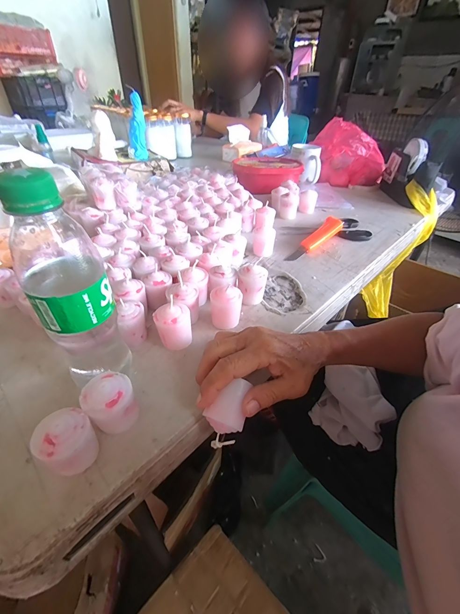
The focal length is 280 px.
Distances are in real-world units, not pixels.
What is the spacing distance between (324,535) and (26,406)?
0.90 m

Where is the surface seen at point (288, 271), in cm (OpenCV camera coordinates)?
(9.4, -5.8, 44.7)

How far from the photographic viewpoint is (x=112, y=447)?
234mm

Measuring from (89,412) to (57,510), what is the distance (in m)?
0.07

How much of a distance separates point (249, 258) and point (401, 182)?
0.54 m

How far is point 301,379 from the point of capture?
0.824 feet

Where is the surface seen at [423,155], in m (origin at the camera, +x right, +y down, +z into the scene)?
(0.470, -0.368, 0.671)

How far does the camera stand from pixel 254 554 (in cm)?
76.0

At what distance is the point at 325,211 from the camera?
0.66m

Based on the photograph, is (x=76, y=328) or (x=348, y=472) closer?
(x=76, y=328)

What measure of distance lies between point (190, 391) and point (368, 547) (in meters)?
0.45

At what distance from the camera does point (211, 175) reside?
69.6 centimetres

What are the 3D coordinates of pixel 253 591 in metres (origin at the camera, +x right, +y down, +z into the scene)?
(0.051, 0.618, 0.602)

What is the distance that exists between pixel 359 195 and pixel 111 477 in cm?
83.1

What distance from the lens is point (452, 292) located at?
0.84 metres

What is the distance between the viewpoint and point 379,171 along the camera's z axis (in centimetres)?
78.9

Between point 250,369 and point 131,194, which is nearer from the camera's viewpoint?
point 250,369

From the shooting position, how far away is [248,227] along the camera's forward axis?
545 mm

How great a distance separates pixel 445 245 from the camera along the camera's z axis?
2.14 m

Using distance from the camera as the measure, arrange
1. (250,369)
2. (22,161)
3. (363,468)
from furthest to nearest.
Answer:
(22,161), (363,468), (250,369)

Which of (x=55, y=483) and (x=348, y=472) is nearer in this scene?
(x=55, y=483)

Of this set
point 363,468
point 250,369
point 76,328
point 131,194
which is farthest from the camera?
point 131,194

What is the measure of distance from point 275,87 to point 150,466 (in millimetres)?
1574
